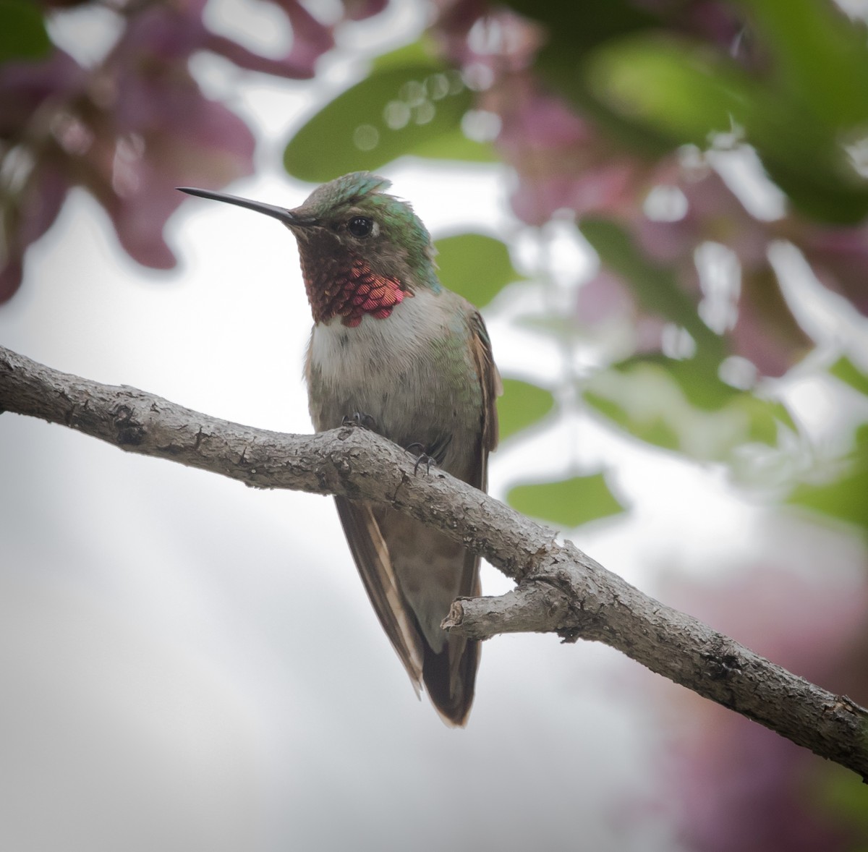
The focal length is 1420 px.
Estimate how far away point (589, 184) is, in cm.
14.5
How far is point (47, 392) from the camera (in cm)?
15.0
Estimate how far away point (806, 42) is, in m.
0.09
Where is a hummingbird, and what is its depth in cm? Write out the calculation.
Location: (400, 398)
Opposite edges: (352, 176), (456, 722)
Span in the image = √((456 - 352)² + (722 - 176)²) = 556 px
Physical span ≈ 8.0 cm
Distance from the camera = focal length × physical span / span in the image = 1420 × 8.0 / 556 = 20.4 cm
